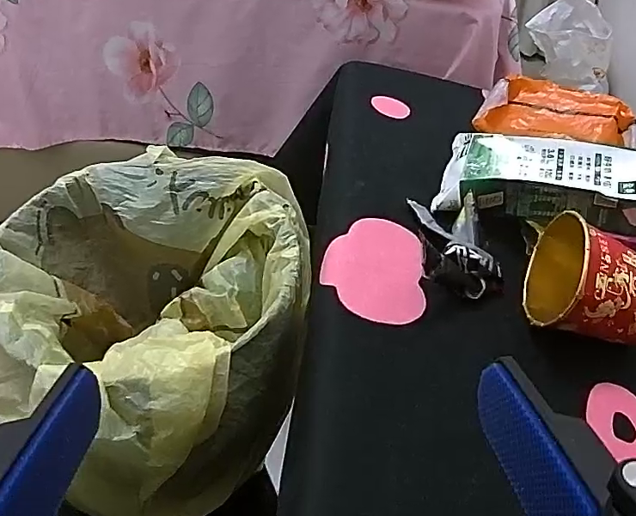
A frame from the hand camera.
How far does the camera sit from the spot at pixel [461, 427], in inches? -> About 9.3 in.
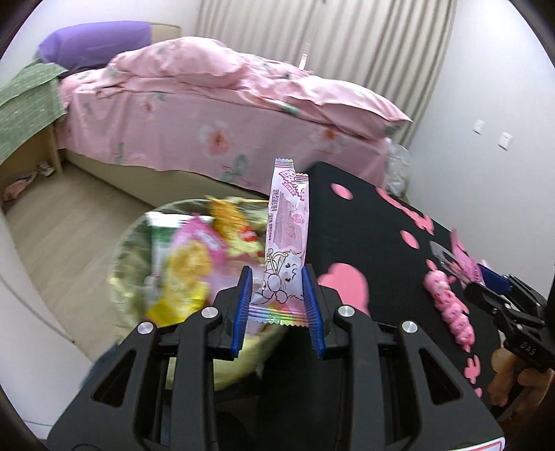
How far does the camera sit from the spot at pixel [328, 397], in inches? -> About 4.9 in.
